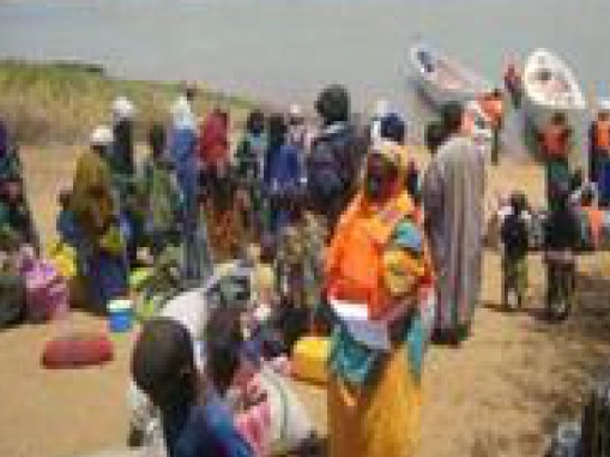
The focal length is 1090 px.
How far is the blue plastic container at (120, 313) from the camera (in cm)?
821.1
